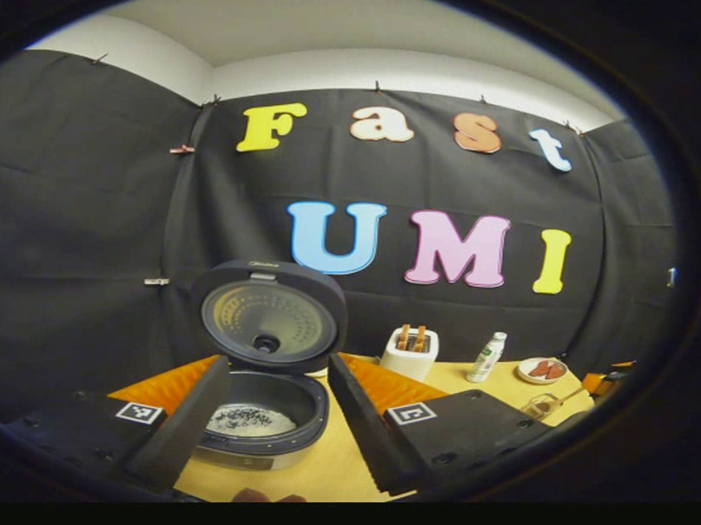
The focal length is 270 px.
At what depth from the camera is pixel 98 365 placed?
0.572m

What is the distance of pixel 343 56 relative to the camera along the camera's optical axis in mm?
906

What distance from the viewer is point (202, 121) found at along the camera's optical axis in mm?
948

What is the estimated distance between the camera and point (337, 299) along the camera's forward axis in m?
0.334

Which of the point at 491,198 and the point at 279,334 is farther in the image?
the point at 491,198

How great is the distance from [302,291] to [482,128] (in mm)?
941

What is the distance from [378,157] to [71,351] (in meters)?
1.378

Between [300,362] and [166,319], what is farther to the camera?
[166,319]

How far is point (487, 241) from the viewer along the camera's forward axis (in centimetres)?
84.8

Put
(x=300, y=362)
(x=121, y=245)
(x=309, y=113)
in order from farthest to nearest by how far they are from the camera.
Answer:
1. (x=309, y=113)
2. (x=121, y=245)
3. (x=300, y=362)

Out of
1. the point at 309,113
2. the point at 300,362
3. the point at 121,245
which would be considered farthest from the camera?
the point at 309,113

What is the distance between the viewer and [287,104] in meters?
0.911

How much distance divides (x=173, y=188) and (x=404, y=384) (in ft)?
3.954

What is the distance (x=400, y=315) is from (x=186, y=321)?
88.5cm

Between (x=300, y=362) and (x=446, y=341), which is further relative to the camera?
(x=446, y=341)

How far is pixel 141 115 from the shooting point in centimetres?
65.6

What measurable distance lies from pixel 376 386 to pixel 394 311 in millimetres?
817

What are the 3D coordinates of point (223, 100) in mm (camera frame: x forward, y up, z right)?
(948, 914, -563)

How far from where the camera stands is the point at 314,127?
906mm

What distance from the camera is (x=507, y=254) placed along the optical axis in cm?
83.9

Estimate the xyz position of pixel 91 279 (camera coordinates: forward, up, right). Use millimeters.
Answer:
(577, -80, -873)

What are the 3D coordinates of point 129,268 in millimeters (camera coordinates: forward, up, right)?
(745, -35, -829)

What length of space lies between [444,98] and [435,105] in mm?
55
